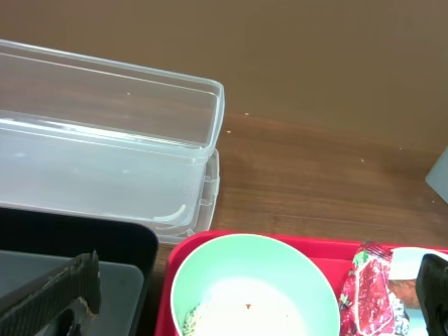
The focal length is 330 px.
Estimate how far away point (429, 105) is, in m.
0.63
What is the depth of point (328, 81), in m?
0.60
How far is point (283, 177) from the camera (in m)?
0.46
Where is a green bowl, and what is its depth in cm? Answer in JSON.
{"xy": [243, 266], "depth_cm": 28.3}
